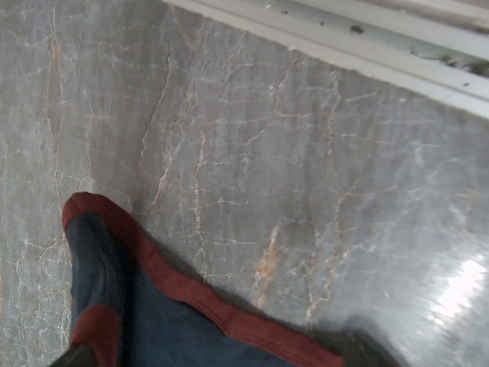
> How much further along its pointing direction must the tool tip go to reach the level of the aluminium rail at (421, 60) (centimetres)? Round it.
~7 centimetres
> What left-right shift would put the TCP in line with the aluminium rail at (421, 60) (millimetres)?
92 millimetres right
